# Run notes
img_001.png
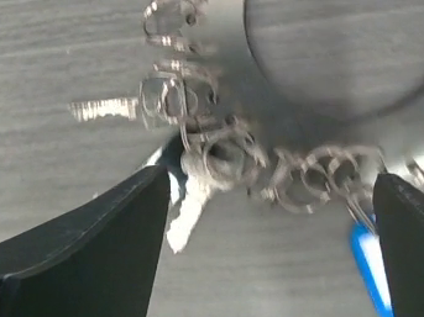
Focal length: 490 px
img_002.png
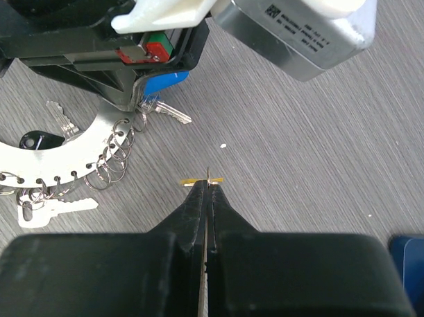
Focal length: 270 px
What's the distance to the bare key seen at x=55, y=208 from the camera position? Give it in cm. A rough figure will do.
20
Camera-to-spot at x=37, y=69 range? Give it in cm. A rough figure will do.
15
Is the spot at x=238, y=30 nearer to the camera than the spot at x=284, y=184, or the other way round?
spot at x=238, y=30
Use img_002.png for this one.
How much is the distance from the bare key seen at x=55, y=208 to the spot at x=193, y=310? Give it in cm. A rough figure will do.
17
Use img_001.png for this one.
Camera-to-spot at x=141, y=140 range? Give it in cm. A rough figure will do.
21
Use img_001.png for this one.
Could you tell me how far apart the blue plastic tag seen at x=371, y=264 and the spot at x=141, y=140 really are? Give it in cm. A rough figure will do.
11
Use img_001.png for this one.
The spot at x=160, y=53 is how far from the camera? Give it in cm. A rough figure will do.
21
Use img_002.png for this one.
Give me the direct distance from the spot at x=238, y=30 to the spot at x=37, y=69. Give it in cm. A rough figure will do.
12
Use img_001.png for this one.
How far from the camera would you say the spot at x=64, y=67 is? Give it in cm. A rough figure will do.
22
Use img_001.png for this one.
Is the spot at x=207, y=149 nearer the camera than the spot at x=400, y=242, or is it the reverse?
spot at x=400, y=242
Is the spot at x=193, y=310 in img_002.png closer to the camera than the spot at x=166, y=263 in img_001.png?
Yes
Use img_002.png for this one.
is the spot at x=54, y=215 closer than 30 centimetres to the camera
Yes
